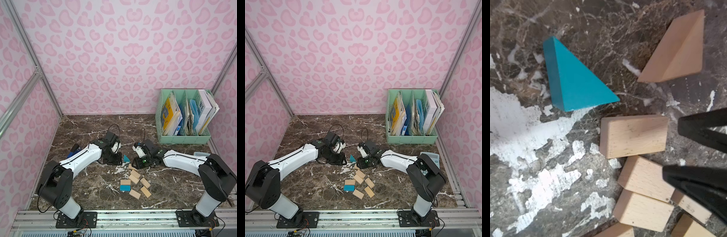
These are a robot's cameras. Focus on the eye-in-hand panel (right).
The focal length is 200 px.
### Measure longest side of the tan triangle at (675,51).
0.052 m

### whats closer to the camera the blue triangle at (575,83) or the tan triangle at (675,51)
The blue triangle

### Tell me how wide the tan triangle at (675,51) is.
0.037 m

